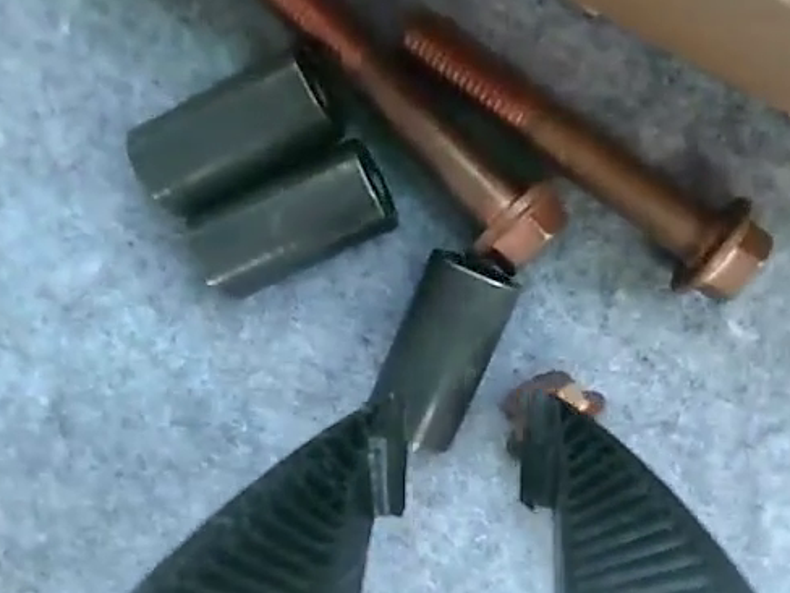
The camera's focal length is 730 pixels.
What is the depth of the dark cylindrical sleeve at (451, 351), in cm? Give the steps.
Actual size ~ 1.8 cm
Edges: (399, 329), (487, 367)
Size in the image = sqrt((487 - 399)**2 + (367 - 329)**2) = 96 px
Distance from the camera = focal length * actual size / size in the image = 730 * 1.8 / 96 = 13.7 cm
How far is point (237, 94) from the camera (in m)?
0.13
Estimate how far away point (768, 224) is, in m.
0.14
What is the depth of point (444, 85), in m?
0.14
